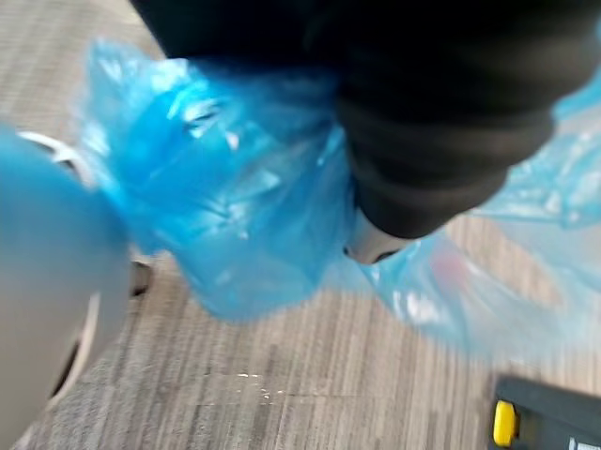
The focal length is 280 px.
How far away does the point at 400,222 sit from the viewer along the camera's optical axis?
9.1 cm

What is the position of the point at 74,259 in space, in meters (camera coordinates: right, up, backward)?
(-0.082, -0.009, -0.099)

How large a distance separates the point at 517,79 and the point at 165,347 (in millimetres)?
594

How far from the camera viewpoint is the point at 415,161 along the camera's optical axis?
0.068 meters

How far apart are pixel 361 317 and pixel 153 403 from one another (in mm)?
477

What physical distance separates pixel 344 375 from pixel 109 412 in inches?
18.63

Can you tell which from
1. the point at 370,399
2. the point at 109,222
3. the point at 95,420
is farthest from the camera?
the point at 370,399

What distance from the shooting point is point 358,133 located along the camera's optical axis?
0.071 meters

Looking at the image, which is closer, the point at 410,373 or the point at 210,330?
the point at 210,330

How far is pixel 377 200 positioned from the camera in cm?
8.9

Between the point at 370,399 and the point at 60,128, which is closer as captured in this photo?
the point at 60,128

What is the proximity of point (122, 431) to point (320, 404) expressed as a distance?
388 millimetres

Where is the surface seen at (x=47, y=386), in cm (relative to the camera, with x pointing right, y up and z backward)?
(-13.2, -7.7, -14.1)

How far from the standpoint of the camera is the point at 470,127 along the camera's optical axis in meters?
0.059

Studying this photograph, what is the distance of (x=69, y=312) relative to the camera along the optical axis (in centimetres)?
13.8

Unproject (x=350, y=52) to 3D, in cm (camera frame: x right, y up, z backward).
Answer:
(0.9, 3.8, -6.0)

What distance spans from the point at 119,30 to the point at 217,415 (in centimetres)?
75.8

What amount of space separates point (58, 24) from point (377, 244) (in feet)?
2.327

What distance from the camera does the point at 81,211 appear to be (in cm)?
10.1

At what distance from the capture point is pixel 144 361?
0.493 m

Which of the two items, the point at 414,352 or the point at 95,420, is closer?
the point at 95,420

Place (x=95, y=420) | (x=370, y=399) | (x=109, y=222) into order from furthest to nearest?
(x=370, y=399) → (x=95, y=420) → (x=109, y=222)

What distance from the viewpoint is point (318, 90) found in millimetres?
92
